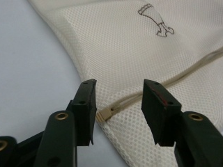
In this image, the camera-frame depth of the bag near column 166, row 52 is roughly 9.9 inches.
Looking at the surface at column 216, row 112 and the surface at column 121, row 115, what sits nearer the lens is the surface at column 121, row 115.
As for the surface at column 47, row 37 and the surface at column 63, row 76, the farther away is the surface at column 47, row 37.
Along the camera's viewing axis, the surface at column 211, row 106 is 8.2 inches out.
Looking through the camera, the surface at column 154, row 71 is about 8.7 inches away.
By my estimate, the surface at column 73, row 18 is 8.8 inches from the camera.
